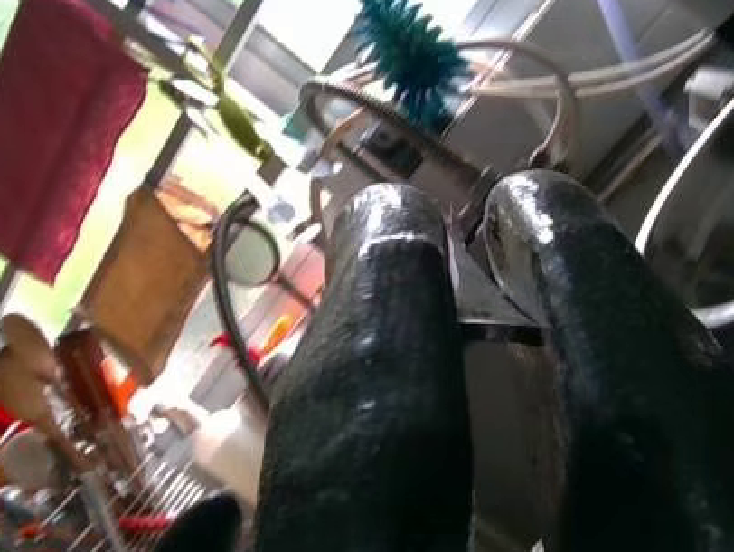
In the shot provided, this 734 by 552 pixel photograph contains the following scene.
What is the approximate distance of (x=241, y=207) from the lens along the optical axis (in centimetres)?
66.4

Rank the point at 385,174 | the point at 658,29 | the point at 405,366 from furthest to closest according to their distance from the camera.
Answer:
the point at 385,174 > the point at 658,29 > the point at 405,366

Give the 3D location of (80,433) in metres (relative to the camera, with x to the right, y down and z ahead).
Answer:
(-0.333, 0.182, 0.865)

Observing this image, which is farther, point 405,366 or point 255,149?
point 255,149

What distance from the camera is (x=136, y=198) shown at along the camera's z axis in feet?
2.572

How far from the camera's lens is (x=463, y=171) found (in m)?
0.456

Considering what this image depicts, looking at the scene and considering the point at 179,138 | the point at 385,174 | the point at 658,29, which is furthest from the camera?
the point at 179,138

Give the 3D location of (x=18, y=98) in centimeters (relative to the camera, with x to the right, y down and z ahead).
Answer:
(-37.7, -19.2, 78.9)

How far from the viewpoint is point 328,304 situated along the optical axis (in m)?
0.070

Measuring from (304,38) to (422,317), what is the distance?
0.696 m

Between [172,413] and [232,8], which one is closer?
[232,8]

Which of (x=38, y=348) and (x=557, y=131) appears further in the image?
(x=38, y=348)

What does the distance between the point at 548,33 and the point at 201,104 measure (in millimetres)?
327

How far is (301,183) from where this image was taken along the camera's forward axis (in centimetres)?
69.8

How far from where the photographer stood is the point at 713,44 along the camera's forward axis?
46.0cm

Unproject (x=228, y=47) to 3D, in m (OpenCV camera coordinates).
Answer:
(-0.137, -0.224, 0.706)

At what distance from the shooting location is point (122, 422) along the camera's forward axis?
878 millimetres

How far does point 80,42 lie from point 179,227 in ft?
0.696

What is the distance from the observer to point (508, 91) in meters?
0.535

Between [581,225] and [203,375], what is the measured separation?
79.6 cm

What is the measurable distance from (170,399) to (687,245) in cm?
72.4

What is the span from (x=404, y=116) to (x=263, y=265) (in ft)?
1.167

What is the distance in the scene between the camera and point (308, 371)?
0.206 ft
